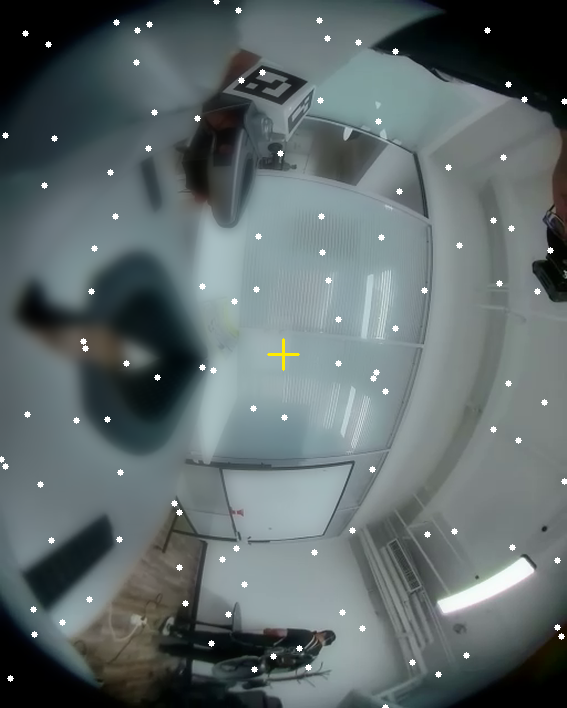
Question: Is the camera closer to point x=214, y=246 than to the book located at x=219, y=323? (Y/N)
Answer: Y

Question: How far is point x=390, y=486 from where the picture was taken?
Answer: roughly 64.3 inches

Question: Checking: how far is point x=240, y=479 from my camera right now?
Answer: roughly 35.7 inches

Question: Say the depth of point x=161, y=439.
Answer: roughly 2.0 inches

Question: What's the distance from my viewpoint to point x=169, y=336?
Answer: roughly 3.0 inches

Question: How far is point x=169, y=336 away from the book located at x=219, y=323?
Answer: roughly 21.1 inches

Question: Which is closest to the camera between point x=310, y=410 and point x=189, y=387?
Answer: point x=189, y=387

